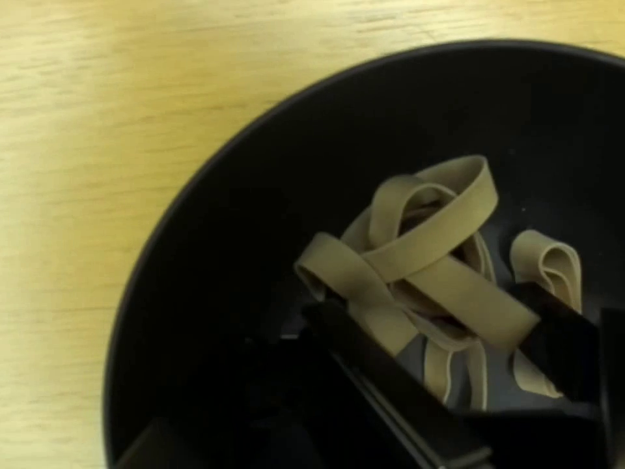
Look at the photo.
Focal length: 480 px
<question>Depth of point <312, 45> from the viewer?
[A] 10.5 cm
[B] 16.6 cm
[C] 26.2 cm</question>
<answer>[B]</answer>
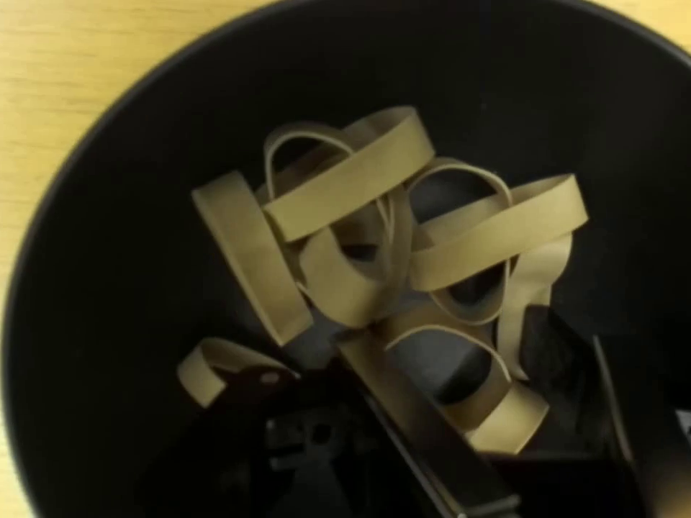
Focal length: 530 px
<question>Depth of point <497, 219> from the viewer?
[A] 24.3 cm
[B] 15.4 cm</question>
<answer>[B]</answer>
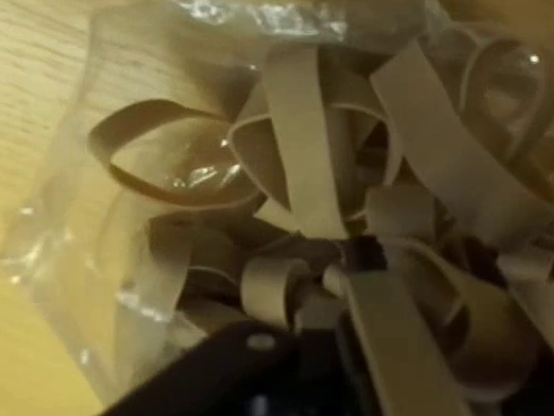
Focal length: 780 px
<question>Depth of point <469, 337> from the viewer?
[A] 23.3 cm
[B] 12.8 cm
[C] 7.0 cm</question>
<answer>[B]</answer>
